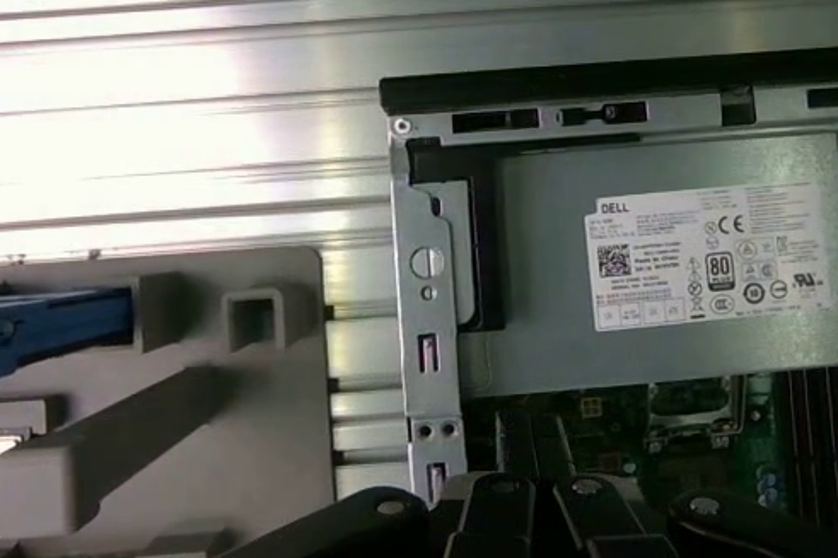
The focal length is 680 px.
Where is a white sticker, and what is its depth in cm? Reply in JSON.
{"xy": [685, 256], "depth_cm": 21.7}
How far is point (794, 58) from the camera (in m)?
0.210
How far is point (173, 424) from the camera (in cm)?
31.8
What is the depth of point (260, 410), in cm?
36.2
